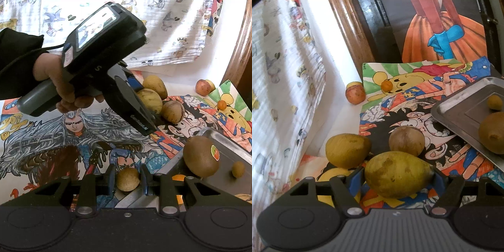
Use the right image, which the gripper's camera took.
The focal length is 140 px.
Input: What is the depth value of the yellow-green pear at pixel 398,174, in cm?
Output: 12.3cm
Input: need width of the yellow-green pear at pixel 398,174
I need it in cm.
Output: 6.4cm
